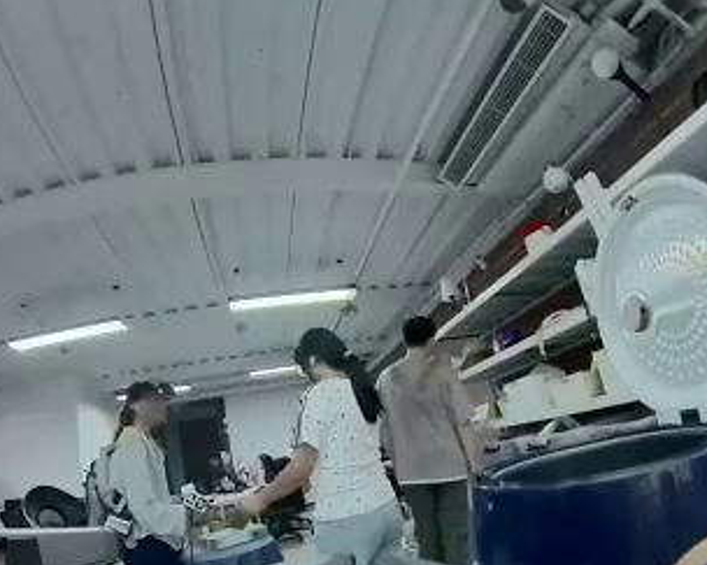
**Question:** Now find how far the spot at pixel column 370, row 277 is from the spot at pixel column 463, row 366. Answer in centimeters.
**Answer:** Best guess: 169 centimetres.

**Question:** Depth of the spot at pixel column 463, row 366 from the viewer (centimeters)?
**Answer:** That's 265 centimetres.

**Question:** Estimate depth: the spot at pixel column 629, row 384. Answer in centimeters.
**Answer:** I'd say 38 centimetres.

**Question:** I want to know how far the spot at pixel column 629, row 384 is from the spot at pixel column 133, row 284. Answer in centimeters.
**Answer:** That's roughly 361 centimetres.

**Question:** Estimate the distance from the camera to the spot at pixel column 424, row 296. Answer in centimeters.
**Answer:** Around 439 centimetres.

